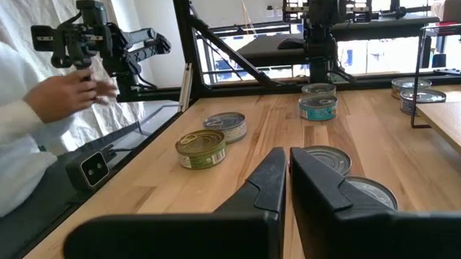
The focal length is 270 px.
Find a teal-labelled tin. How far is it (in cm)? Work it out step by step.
Location: (319, 104)
Edge pixels: (300, 107), (336, 107)
Size in the image = 336 - 300 = 36 px
Physical size ~ 7.6 cm
Distance from the camera = focal length * physical size / size in the image = 270 * 7.6 / 36 = 57.0 cm
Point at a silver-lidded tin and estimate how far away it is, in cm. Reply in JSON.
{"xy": [226, 122], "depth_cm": 52.7}
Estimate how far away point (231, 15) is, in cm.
325.1
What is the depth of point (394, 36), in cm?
97.3
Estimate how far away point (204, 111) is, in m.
0.697
